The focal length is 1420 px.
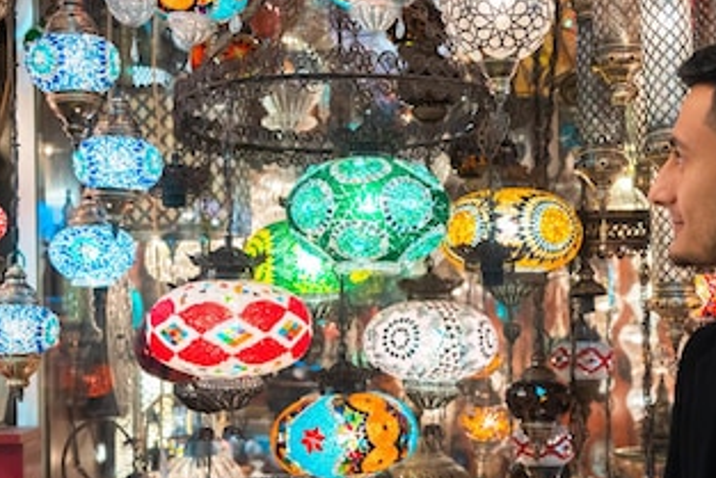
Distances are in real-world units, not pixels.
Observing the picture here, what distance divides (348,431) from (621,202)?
0.96 metres

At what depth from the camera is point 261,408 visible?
363cm

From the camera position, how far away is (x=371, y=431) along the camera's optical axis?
2.27 m

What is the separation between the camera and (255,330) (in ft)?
7.00

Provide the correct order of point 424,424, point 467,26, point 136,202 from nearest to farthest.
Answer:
point 467,26
point 424,424
point 136,202

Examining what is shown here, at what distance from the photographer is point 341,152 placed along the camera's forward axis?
2.71 metres

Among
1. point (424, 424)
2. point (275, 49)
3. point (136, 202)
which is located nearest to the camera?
point (275, 49)

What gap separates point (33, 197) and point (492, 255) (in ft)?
5.13

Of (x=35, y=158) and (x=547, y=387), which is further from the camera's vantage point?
(x=35, y=158)

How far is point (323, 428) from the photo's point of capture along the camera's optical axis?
7.43 feet

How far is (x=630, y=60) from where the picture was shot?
233 cm

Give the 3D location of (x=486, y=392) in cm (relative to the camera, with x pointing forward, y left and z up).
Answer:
(369, -34, -40)

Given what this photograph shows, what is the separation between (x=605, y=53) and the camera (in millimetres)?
2346

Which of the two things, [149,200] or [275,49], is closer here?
[275,49]

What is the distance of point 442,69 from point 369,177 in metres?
0.21

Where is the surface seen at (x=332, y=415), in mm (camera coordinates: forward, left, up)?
(2269, 40, -282)

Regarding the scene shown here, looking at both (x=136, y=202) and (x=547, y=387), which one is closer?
(x=547, y=387)

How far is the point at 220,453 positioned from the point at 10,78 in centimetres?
124

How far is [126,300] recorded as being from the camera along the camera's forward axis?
12.1 ft

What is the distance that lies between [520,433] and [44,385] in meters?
1.48

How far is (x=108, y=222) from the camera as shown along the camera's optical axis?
9.08 feet

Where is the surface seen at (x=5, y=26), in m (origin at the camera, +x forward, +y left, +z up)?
(3.69, 0.88, 0.53)

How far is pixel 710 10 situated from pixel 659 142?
2.15ft
